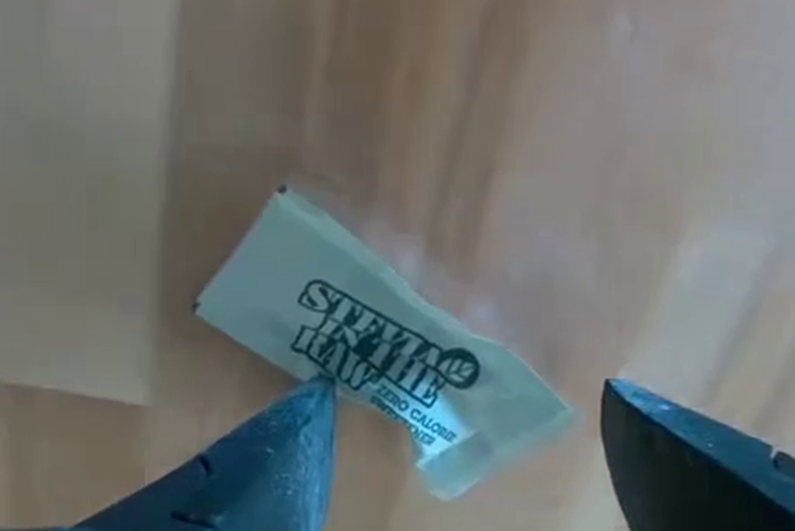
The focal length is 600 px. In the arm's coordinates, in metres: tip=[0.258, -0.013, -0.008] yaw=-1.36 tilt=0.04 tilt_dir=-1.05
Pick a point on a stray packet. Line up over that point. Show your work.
Stray packet: at (305, 296)
Where the gripper would land: (474, 392)
Gap right in the image ~ -0.031 m
Gap up in the image ~ 0.020 m
Image right, in the arm's axes = (cos(yaw), sin(yaw)) = (cos(-1.36), sin(-1.36)) = (0.209, -0.978)
Image up, in the arm's axes = (-sin(yaw), cos(yaw)) = (0.978, 0.209)
Move = gap right * image right + gap up * image up = -0.031 * (0.209, -0.978) + 0.020 * (0.978, 0.209) = (0.013, 0.034) m
New position = tip + move = (0.258, -0.013) + (0.013, 0.034) = (0.271, 0.021) m
Distance to move = sqrt(0.013**2 + 0.034**2) = 0.036 m
Lined up already (within 0.02 m)? 0.036 >= 0.02, so no
